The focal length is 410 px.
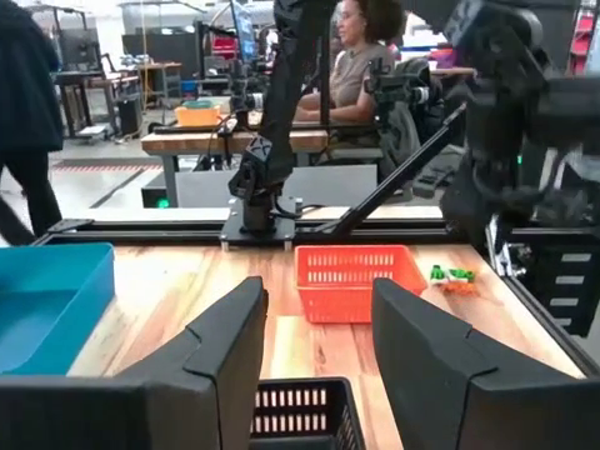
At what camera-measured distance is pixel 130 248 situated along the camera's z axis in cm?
69.5

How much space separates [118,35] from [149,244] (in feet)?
17.219

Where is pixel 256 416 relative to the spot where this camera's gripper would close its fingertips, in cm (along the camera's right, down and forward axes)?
(-4.2, 14.2, 22.7)

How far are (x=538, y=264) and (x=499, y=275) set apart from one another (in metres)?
0.151

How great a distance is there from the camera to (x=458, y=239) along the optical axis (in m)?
0.692

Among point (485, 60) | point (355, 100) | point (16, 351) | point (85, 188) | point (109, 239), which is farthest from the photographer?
point (85, 188)

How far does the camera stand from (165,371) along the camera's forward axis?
0.058 m

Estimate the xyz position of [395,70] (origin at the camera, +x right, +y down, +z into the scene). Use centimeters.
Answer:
(39.8, -64.4, 170.8)

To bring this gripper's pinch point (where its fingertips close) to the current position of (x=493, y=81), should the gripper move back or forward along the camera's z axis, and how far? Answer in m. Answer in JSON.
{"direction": "forward", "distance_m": 0.291}

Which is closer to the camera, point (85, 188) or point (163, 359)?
point (163, 359)

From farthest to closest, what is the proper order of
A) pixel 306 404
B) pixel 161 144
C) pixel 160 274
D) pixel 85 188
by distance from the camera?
pixel 85 188
pixel 161 144
pixel 160 274
pixel 306 404

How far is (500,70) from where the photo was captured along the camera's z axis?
39.3cm

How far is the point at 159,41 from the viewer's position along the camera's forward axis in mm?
5068

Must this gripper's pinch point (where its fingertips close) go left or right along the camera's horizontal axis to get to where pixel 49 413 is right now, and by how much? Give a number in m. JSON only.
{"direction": "left", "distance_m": 0.028}

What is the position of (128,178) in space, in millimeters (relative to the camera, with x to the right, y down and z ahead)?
(-1679, -456, 3887)

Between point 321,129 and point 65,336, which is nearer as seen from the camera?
point 65,336

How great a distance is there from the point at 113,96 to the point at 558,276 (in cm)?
544.7

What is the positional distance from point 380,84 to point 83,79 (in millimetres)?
4611

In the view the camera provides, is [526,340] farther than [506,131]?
Yes

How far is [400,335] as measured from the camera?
8.4cm

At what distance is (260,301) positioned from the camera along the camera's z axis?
0.089 metres

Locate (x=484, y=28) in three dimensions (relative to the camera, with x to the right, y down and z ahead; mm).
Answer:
(174, -186, 388)

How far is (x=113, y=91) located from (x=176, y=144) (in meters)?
4.122

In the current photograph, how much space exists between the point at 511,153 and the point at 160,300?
0.461 m

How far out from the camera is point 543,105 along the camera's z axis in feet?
1.247

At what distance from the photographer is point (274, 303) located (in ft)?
1.756

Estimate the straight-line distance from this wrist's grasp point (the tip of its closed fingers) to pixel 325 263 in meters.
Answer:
0.465
